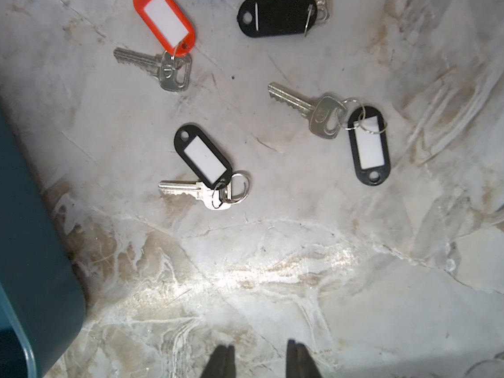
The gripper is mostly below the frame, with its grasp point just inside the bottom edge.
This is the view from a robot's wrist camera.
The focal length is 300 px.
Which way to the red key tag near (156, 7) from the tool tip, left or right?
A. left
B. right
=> A
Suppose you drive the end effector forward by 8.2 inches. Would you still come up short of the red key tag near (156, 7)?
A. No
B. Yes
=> A
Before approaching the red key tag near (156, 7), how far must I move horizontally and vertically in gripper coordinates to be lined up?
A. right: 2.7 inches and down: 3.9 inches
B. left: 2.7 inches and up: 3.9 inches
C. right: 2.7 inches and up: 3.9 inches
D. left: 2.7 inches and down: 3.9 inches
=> B
